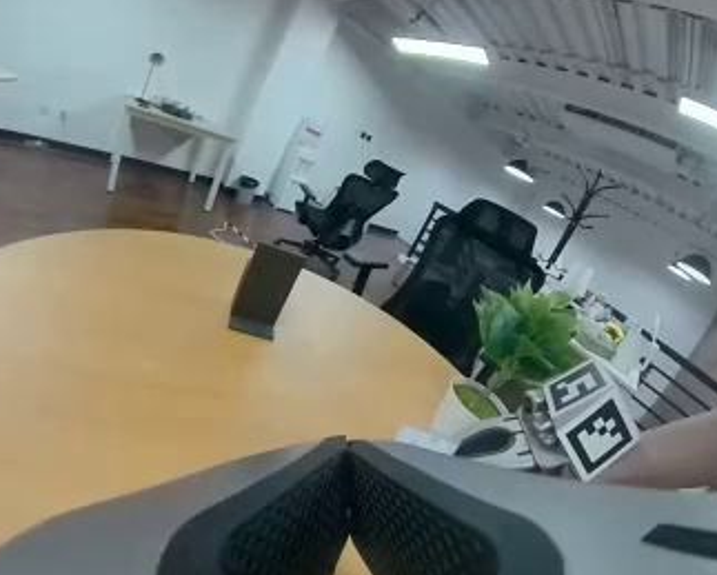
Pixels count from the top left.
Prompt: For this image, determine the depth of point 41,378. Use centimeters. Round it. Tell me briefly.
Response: The estimated depth of point 41,378 from the camera is 29 cm.

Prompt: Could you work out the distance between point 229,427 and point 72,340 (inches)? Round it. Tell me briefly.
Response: Between point 229,427 and point 72,340, the distance is 9 in.

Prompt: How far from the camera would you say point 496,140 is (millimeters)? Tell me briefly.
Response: Point 496,140 has a depth from the camera of 5554 mm.

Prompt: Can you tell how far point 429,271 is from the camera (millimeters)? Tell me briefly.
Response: Measured from the camera, point 429,271 is 1411 mm away.

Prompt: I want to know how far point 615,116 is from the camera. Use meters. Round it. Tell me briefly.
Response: Looking through the camera, point 615,116 is about 2.75 m away.

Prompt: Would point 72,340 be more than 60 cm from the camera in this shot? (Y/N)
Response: N

